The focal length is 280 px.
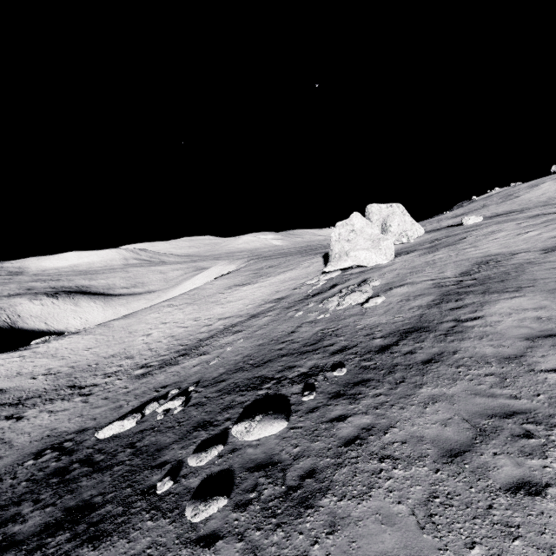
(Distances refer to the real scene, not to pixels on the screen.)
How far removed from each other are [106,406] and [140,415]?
653cm

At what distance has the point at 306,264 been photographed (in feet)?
148

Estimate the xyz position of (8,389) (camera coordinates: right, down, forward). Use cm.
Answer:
(-2652, 1097, 2733)

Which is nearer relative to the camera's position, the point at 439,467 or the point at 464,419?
the point at 439,467

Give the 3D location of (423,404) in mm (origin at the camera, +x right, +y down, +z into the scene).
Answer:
(3850, 3344, 7355)

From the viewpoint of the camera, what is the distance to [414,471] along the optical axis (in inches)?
219

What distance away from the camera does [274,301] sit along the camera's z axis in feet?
99.3

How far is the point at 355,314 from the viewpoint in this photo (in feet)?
54.1

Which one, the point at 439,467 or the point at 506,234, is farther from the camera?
the point at 506,234

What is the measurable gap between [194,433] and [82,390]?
63.4 ft

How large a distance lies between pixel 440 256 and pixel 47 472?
28152 millimetres

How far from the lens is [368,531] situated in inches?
187

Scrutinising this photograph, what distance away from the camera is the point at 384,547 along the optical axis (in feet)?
14.6

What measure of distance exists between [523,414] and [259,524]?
19.9ft

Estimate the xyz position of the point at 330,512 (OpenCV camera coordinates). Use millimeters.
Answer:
(999, 4468, 5285)

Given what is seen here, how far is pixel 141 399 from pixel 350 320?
13645mm

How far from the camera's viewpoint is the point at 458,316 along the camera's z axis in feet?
38.5

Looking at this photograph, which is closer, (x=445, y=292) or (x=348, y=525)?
(x=348, y=525)

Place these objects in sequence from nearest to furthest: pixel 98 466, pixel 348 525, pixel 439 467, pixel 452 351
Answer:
pixel 348 525
pixel 439 467
pixel 452 351
pixel 98 466

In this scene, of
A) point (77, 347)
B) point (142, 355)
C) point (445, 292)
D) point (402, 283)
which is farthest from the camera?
point (77, 347)

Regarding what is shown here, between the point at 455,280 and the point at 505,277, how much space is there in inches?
94.0

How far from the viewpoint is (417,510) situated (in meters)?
4.84

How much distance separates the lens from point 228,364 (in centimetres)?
1717
